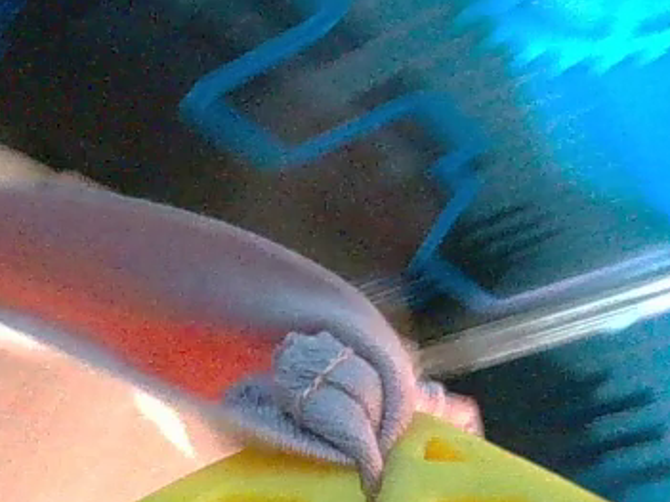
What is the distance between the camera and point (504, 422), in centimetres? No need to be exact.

Looks like 103 cm.

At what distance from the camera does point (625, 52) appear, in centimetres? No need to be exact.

Maybe 55 cm.

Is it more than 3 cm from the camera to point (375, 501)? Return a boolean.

true

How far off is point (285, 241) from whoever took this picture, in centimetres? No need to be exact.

I'd say 76 cm.

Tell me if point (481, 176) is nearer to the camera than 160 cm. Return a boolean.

true

